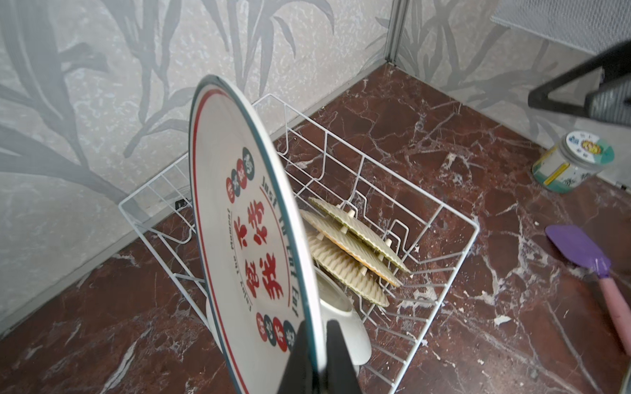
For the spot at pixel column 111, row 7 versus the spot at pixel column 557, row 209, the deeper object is the spot at pixel column 557, row 209.
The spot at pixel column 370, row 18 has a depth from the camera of 0.654 m.
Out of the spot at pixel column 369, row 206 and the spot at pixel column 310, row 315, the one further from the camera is the spot at pixel column 369, row 206.
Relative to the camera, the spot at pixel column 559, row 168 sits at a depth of 0.456 m.
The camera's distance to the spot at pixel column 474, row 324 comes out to 0.380 m.
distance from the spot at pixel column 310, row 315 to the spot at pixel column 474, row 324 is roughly 0.434 m
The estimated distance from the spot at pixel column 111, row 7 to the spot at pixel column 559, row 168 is 0.774 m.
